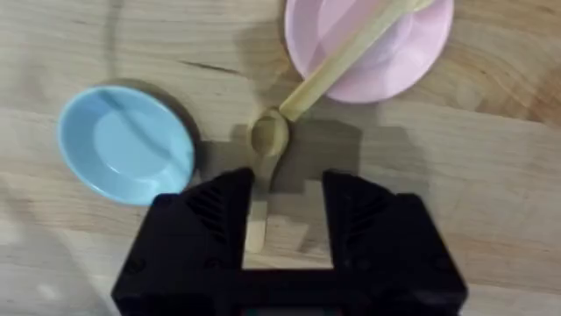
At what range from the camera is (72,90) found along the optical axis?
182 millimetres

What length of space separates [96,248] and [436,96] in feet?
0.848

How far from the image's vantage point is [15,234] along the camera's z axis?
0.237 meters

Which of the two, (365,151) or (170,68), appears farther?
(365,151)

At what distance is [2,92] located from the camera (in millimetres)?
183

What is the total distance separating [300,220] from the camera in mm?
226

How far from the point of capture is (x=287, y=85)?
0.587 ft

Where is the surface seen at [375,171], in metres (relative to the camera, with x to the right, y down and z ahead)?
(0.058, 0.012, 0.205)

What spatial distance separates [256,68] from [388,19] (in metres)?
0.071

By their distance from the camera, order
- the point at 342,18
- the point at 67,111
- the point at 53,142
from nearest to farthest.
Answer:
the point at 342,18 < the point at 67,111 < the point at 53,142

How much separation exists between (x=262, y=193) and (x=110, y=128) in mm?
100

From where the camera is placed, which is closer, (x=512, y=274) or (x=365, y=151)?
(x=365, y=151)

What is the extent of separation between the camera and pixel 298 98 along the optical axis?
0.537 ft

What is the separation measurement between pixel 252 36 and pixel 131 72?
0.070m

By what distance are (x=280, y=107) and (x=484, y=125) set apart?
121mm

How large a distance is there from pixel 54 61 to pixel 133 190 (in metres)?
0.085

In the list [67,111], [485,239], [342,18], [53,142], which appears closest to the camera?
[342,18]

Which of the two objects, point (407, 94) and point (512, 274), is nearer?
point (407, 94)

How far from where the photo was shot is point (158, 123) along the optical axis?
18.7 centimetres

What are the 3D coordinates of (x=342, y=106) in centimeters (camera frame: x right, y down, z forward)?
(3.3, -2.7, 18.4)

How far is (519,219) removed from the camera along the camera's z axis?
0.729 ft

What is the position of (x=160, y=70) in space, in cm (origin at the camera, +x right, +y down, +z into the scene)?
(-6.8, -4.5, 17.6)

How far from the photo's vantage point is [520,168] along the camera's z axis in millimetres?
202
